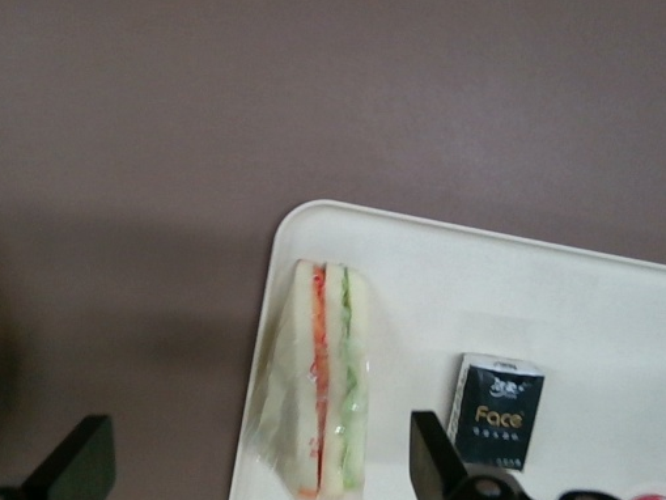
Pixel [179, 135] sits 35 cm from the camera.
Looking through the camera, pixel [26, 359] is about 36 cm away.
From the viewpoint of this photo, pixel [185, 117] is 35 cm away.
